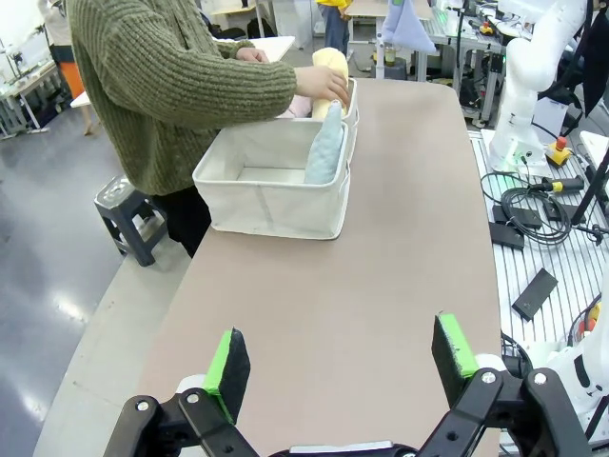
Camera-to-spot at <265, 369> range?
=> 52 centimetres
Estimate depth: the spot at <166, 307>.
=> 163 centimetres
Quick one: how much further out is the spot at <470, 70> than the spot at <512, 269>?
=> 204 centimetres
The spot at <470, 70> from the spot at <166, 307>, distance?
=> 321 centimetres
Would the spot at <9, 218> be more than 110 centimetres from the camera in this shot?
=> yes
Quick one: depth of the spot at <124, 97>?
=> 54 centimetres
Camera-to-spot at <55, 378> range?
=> 139 centimetres
